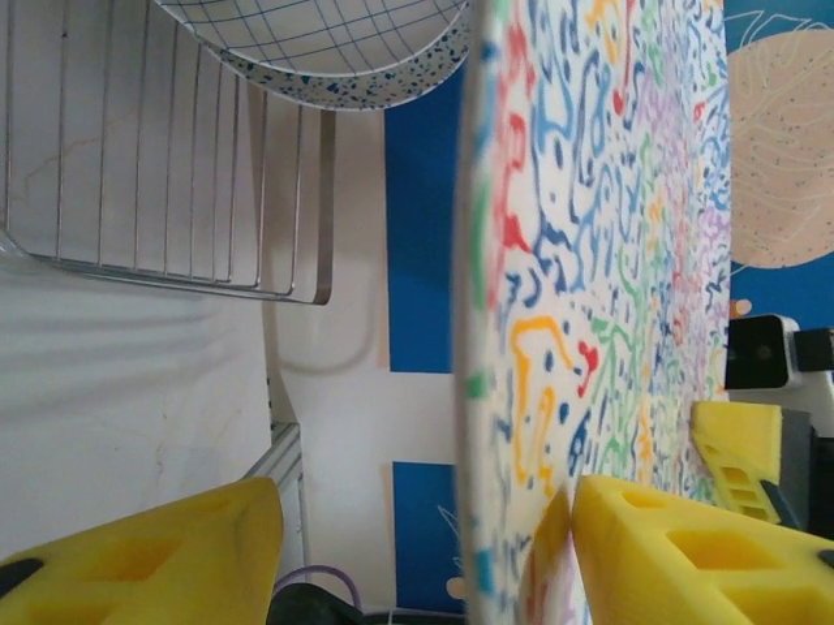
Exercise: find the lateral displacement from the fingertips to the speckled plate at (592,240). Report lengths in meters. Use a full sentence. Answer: The TCP must translate sideways to align with the speckled plate at (592,240), by 0.032m right.
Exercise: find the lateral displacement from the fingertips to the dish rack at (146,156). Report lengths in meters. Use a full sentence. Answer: The TCP must translate sideways to align with the dish rack at (146,156), by 0.200m left.
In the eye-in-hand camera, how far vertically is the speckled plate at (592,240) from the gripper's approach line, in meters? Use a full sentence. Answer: In the wrist camera image, the vertical offset of the speckled plate at (592,240) from the gripper's pointing line is 0.042m up.
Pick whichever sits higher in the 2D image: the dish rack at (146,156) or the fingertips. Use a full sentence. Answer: In the 2D image, the dish rack at (146,156) appears higher than the fingertips.
